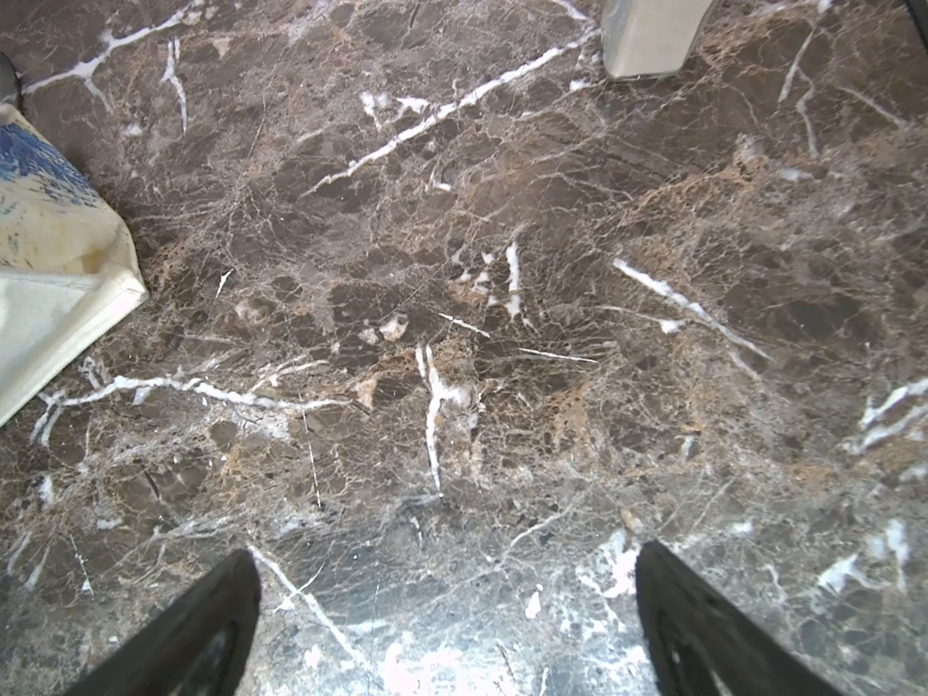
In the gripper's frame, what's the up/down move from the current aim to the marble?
Up: 0.008m.
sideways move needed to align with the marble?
Right: 0.050m.
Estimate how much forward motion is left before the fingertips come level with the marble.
Approximately 0.131m.
